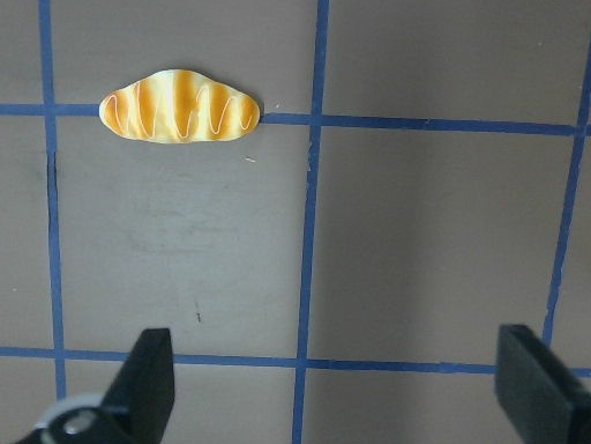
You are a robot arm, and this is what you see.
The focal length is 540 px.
toy bread roll position in the image: (180, 105)
lens-to-surface at (222, 363) distance (mm): 534
